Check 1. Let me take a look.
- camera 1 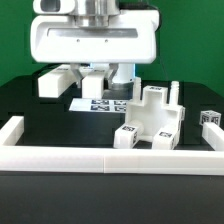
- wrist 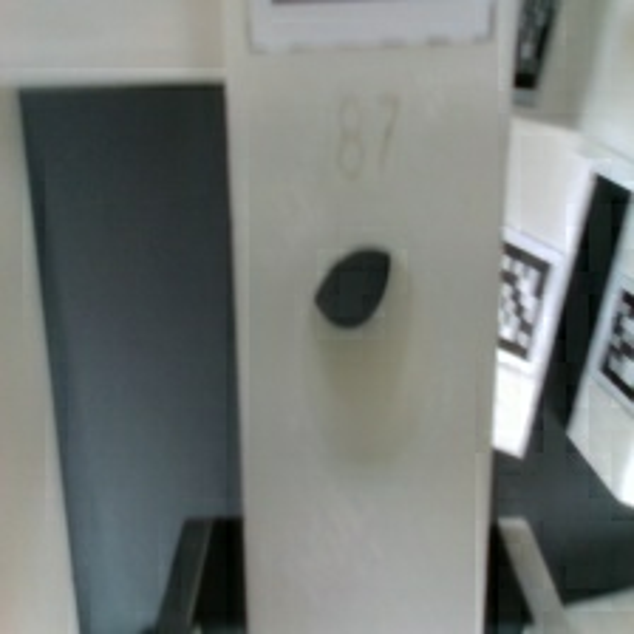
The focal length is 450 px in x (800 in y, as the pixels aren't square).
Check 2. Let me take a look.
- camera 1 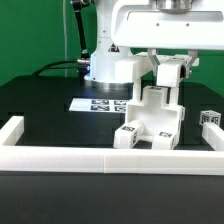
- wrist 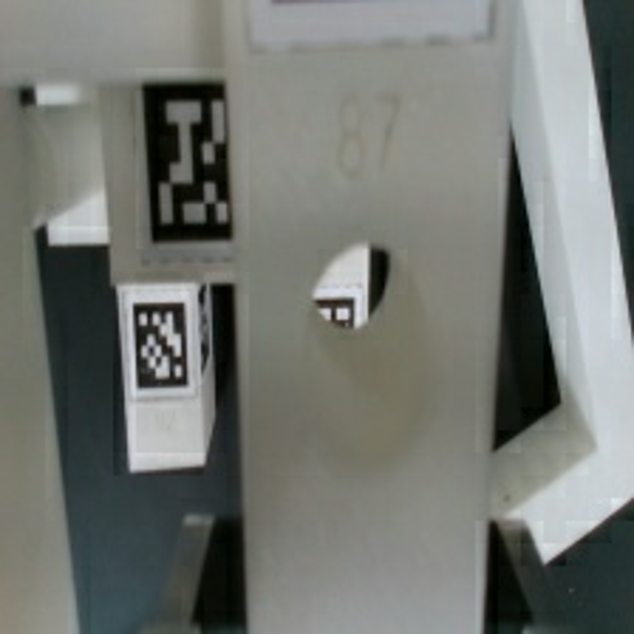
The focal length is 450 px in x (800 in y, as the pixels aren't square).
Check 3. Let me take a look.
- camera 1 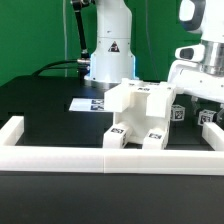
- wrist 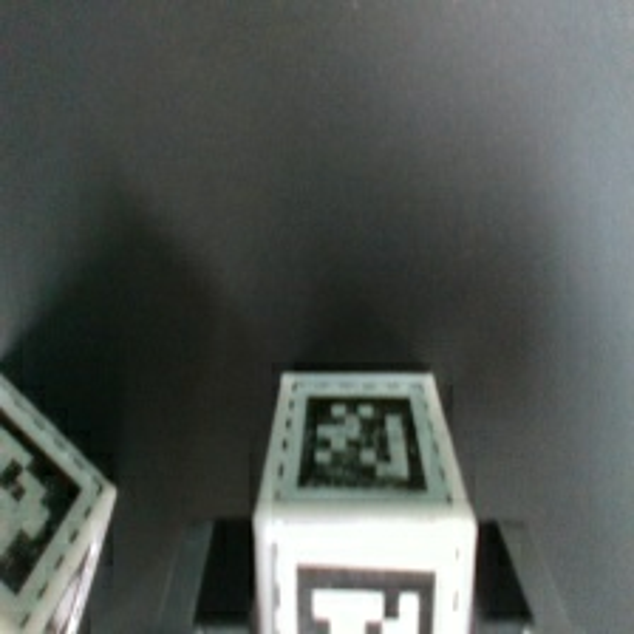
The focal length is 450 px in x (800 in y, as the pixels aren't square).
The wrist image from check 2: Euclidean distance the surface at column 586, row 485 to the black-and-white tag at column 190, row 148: 7 inches
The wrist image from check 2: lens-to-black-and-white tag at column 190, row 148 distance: 4 inches
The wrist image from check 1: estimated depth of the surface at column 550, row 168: 6 inches
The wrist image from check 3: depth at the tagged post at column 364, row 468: 3 inches
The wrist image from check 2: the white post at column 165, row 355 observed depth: 7 inches
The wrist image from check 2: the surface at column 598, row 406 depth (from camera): 7 inches
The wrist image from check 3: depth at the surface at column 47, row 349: 4 inches
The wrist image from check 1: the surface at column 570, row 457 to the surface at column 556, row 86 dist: 3 inches
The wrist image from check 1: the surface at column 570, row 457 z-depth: 7 inches
